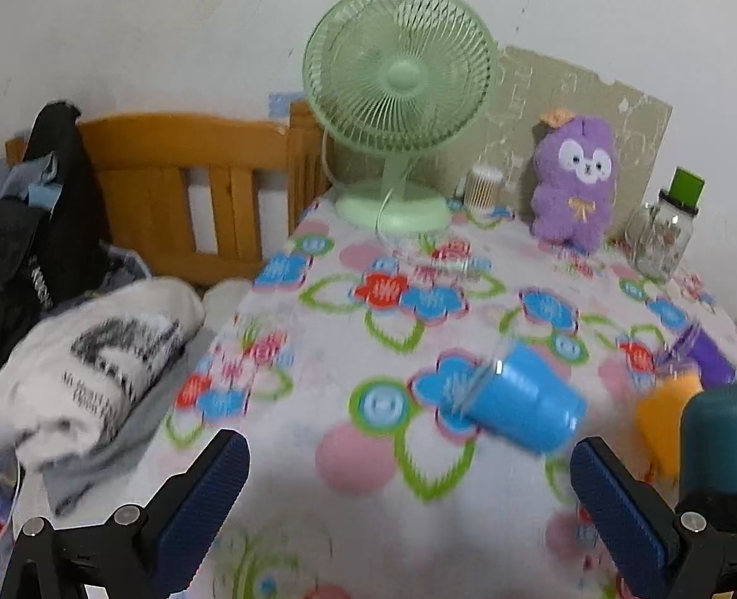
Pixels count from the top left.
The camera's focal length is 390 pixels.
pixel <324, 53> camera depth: 36.7 cm
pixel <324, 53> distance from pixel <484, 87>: 18.4 cm
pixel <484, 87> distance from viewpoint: 38.6 cm
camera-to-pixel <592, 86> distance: 48.7 cm
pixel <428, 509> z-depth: 22.0 cm
